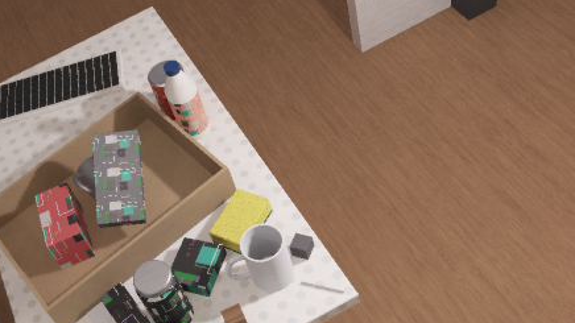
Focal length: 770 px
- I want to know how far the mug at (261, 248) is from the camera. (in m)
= 1.31
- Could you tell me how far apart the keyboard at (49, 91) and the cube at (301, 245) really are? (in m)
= 0.73
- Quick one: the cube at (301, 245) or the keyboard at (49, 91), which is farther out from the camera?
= keyboard
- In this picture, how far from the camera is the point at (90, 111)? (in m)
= 1.64
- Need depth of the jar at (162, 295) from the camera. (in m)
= 1.18
